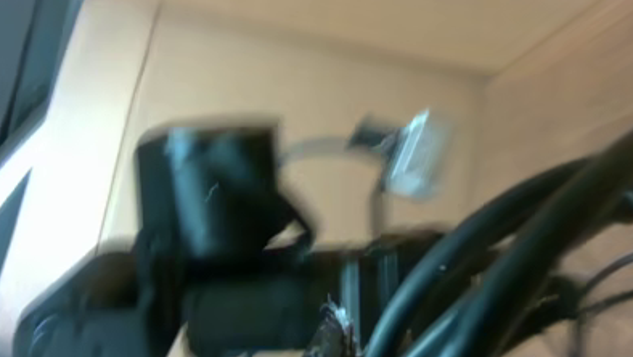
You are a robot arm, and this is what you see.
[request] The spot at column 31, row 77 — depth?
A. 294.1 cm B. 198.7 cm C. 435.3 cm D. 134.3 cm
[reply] A
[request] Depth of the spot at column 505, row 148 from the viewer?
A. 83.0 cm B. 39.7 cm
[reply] A
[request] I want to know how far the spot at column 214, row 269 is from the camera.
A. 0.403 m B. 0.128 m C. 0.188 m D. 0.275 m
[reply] D
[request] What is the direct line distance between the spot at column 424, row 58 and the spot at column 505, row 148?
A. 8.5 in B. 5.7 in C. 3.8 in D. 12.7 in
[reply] A
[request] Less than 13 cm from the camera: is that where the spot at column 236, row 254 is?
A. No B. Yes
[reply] A
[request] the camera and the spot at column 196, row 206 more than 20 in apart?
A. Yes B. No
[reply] B
